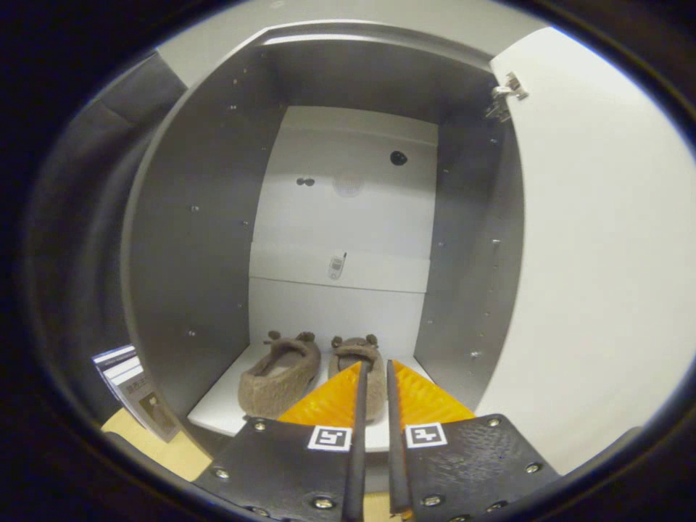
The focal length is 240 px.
Along the camera's viewing axis, pixel (485, 224) is 25.4 cm out.
Straight-line distance, pixel (332, 277) to pixel (269, 104): 40.4 cm.
The estimated depth of pixel (244, 223) from the camera is 39.0 cm.
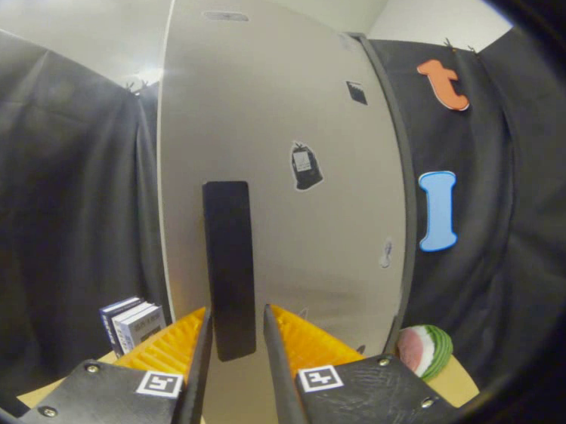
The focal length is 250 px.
Along the camera's viewing axis, pixel (119, 141) is 83.9 cm out.
Straight-line distance, pixel (38, 128) to pixel (125, 305): 67.5 cm.
The estimated depth of pixel (107, 154) from the camera is 78.3 cm.
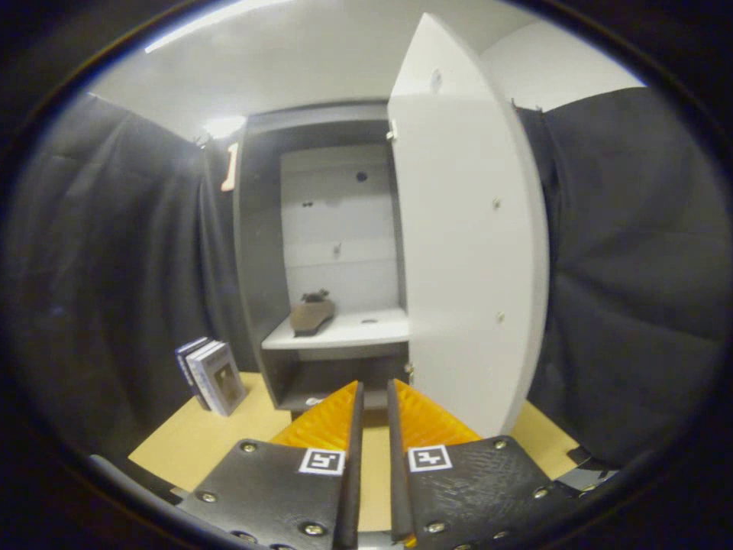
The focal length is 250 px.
Along the camera's viewing axis, pixel (325, 372) is 68.5 cm out.
Straight-line distance, pixel (230, 302) to pixel (201, 334): 21.6 cm.
The estimated depth of pixel (201, 334) from the camera is 87.3 cm.
